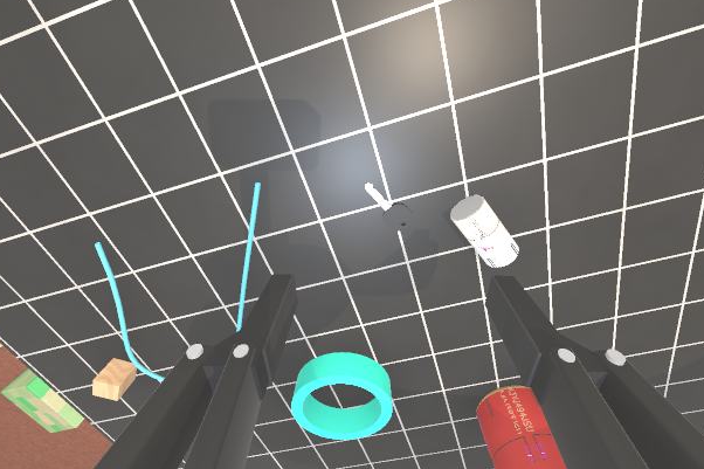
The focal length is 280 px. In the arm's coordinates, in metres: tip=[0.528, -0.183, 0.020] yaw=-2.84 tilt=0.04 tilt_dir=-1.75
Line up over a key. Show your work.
Key: at (392, 211)
Going straight down, the gripper lands at: (381, 212)
Error right in the image ≈ 0.008 m
Error up in the image ≈ 0.003 m
Image right, in the arm's axes = (cos(yaw), sin(yaw)) = (cos(-2.84), sin(-2.84)) = (-0.955, -0.297)
Image up, in the arm's axes = (-sin(yaw), cos(yaw)) = (0.297, -0.955)
Move = error right · image right + error up · image up = 0.008 · (-0.955, -0.297) + 0.003 · (0.297, -0.955) = (-0.007, -0.005) m
New position = tip + move = (0.528, -0.183) + (-0.007, -0.005) = (0.521, -0.188) m
Distance to move = √((-0.007)² + (-0.005)²) = 0.009 m
Lined up to begin with (within 0.02 m)? 0.009 < 0.02, so yes
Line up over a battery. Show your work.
Battery: at (484, 230)
Going straight down, the gripper lands at: (381, 212)
Error right in the image ≈ 0.068 m
Error up in the image ≈ -0.002 m
Image right, in the arm's axes = (cos(yaw), sin(yaw)) = (cos(-2.84), sin(-2.84)) = (-0.955, -0.297)
Image up, in the arm's axes = (-sin(yaw), cos(yaw)) = (0.297, -0.955)
Move = error right · image right + error up · image up = 0.068 · (-0.955, -0.297) + (-0.002) · (0.297, -0.955) = (-0.066, -0.018) m
New position = tip + move = (0.528, -0.183) + (-0.066, -0.018) = (0.462, -0.201) m
Distance to move = √((-0.066)² + (-0.018)²) = 0.068 m
Lined up to begin with (within 0.02 m)? 0.068 ≥ 0.02, so no
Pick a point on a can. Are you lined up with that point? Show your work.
Can: at (520, 441)
Going straight down, the gripper lands at: (381, 212)
Error right in the image ≈ 0.124 m
Error up in the image ≈ -0.199 m
Image right, in the arm's axes = (cos(yaw), sin(yaw)) = (cos(-2.84), sin(-2.84)) = (-0.955, -0.297)
Image up, in the arm's axes = (-sin(yaw), cos(yaw)) = (0.297, -0.955)
Move = error right · image right + error up · image up = 0.124 · (-0.955, -0.297) + (-0.199) · (0.297, -0.955) = (-0.178, 0.153) m
New position = tip + move = (0.528, -0.183) + (-0.178, 0.153) = (0.350, -0.030) m
Distance to move = √((-0.178)² + 0.153²) = 0.235 m
Lined up (within 0.02 m)? 0.235 ≥ 0.02, so no
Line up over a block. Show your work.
Block: at (114, 379)
Going straight down, the gripper lands at: (381, 212)
Error right in the image ≈ -0.246 m
Error up in the image ≈ -0.162 m
Image right, in the arm's axes = (cos(yaw), sin(yaw)) = (cos(-2.84), sin(-2.84)) = (-0.955, -0.297)
Image up, in the arm's axes = (-sin(yaw), cos(yaw)) = (0.297, -0.955)
Move = error right · image right + error up · image up = -0.246 · (-0.955, -0.297) + (-0.162) · (0.297, -0.955) = (0.187, 0.228) m
New position = tip + move = (0.528, -0.183) + (0.187, 0.228) = (0.715, 0.045) m
Distance to move = √(0.187² + 0.228²) = 0.295 m
Lined up to begin with (within 0.02 m)? 0.295 ≥ 0.02, so no
